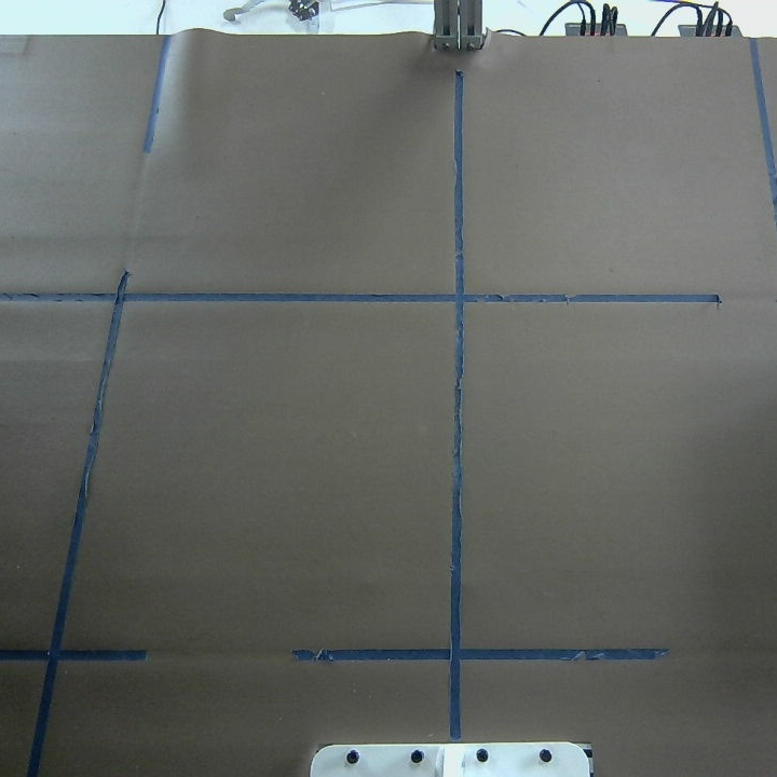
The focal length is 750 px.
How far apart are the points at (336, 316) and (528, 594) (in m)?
0.39
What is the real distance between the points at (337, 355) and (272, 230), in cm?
19.0
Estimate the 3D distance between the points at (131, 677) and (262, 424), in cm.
28.2
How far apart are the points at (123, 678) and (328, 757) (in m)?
0.22
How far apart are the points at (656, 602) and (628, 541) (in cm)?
6.7
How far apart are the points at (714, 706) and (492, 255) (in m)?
0.55
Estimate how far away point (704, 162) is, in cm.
97.6
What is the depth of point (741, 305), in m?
0.90
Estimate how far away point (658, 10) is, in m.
1.19
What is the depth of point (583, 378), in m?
0.86
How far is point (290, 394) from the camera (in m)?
0.86
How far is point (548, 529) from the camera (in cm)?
80.0
